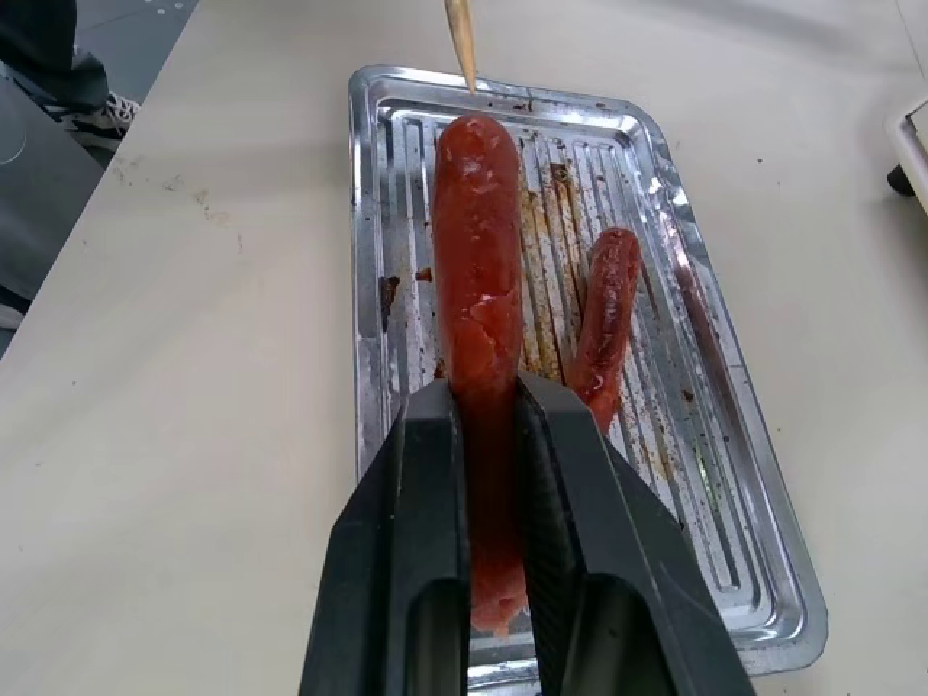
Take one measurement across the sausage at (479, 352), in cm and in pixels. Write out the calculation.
Real size ≈ 8.9 cm
Edge pixels: (473, 115), (486, 629)
Apparent size = sqrt((486 - 473)^2 + (629 - 115)^2) = 514 px
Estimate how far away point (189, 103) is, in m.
0.22
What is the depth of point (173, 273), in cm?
19.0
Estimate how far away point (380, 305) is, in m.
0.19
